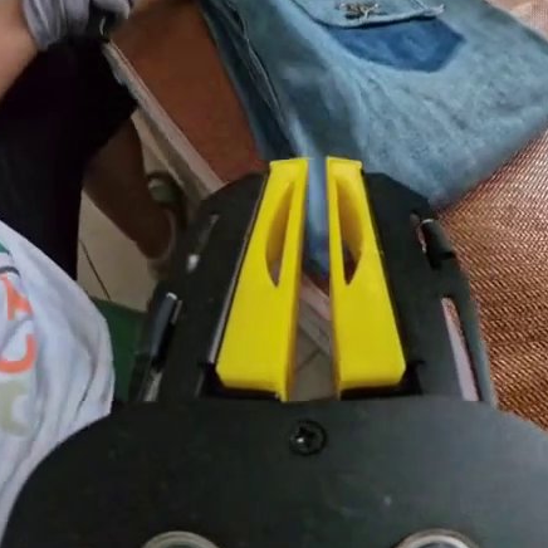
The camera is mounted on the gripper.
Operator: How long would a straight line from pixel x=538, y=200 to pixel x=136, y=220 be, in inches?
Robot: 38.8 in
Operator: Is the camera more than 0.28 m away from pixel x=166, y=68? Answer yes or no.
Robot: Yes
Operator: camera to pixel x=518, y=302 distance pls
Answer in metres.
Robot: 0.309 m
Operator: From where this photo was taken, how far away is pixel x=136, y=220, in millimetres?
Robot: 1011 mm
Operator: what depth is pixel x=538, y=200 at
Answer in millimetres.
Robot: 339 mm
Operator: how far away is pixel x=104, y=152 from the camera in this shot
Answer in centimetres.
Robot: 79.5 cm
